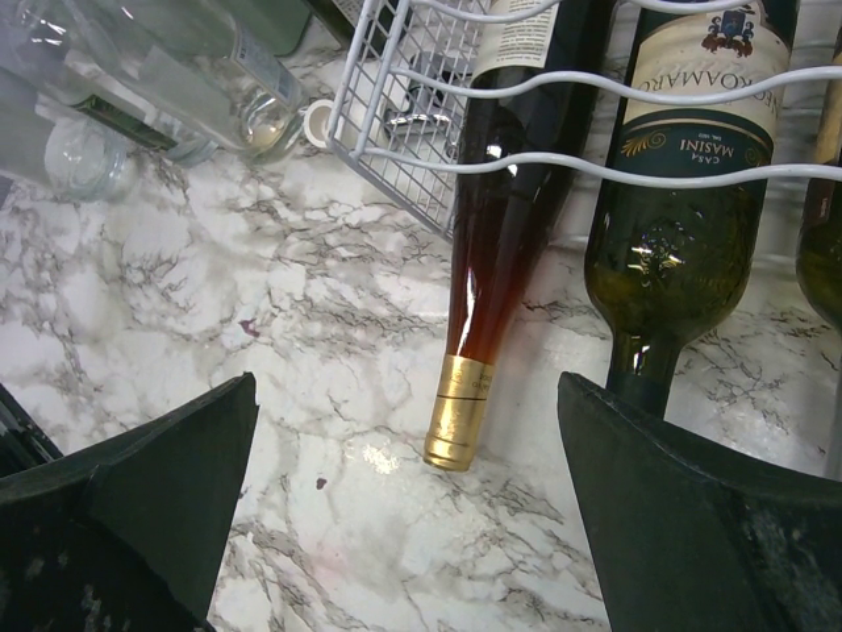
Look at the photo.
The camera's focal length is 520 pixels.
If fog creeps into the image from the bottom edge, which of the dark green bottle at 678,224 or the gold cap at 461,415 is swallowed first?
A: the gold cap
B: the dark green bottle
A
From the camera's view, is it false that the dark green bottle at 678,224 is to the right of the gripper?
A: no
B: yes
A
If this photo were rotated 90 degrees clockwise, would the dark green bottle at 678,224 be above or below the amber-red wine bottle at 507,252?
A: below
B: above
A
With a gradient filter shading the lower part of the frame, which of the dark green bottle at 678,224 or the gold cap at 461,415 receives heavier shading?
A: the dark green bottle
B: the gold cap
B
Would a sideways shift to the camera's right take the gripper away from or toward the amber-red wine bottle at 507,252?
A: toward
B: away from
A
